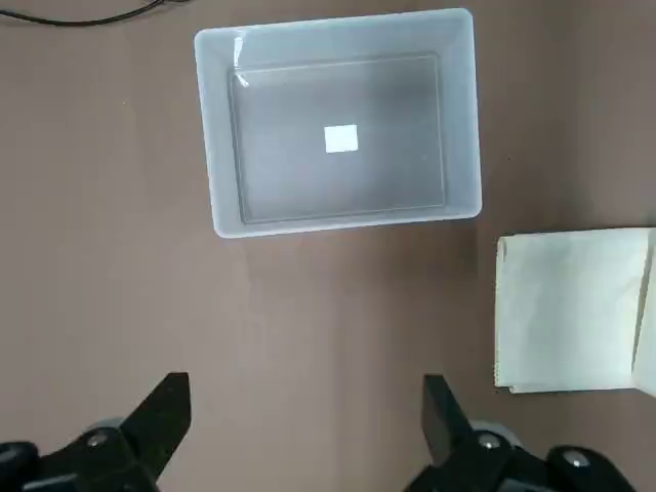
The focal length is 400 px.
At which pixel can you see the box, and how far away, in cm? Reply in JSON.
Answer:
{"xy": [217, 210], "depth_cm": 48.3}

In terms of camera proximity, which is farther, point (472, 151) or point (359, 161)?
point (359, 161)

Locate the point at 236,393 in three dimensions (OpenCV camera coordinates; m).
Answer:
(-0.142, 0.215, 0.601)

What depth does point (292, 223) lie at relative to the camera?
54.0 cm

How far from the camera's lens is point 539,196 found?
576 millimetres

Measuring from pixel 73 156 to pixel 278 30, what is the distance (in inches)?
13.62

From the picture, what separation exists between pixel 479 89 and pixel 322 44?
9.03 inches

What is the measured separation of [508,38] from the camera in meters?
0.554

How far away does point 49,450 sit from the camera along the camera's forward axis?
607 mm

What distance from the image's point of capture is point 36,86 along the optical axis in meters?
0.554

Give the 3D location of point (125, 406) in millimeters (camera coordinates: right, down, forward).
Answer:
(-311, 236, 601)

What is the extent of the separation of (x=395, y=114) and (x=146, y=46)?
361mm

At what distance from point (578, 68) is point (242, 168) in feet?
1.635

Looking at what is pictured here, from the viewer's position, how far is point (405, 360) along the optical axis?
0.599 metres

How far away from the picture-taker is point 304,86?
56.0 centimetres

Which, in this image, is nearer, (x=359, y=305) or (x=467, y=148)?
(x=467, y=148)

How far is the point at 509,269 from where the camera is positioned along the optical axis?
58.0cm

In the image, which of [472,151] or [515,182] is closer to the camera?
[472,151]
